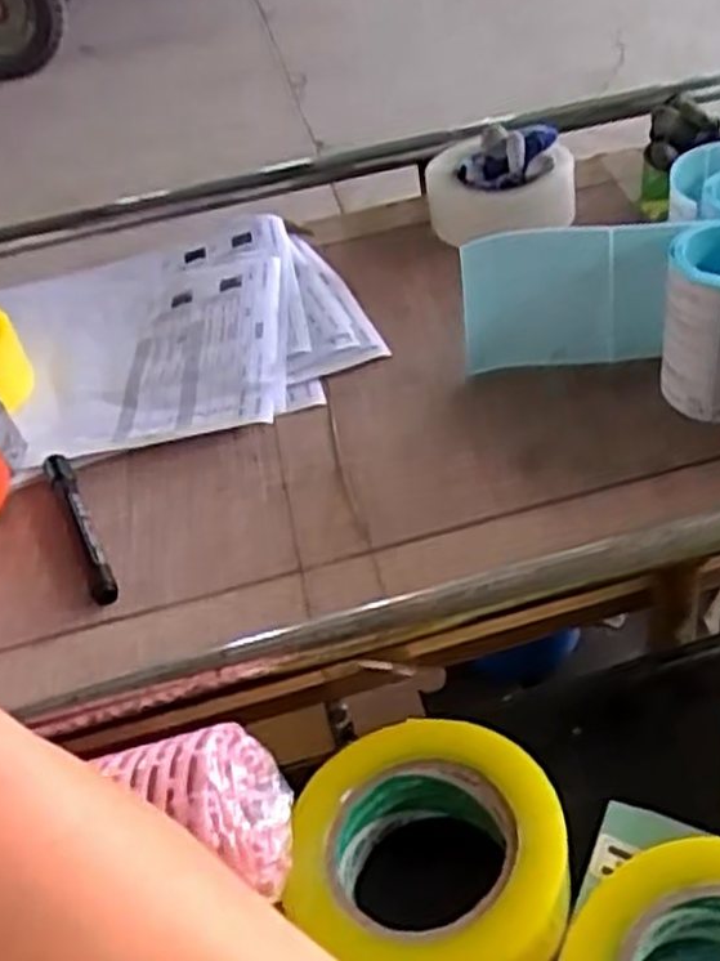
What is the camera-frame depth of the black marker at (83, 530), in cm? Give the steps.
Opposite edges: (53, 455), (109, 605)
Actual size across the view ≈ 9.8 cm
Size in pixels = √((109 - 53)² + (605 - 455)²) = 160 px
Focal length ≈ 960 px
Distance from the camera = focal length × actual size / size in pixels = 960 × 9.8 / 160 = 58.8 cm
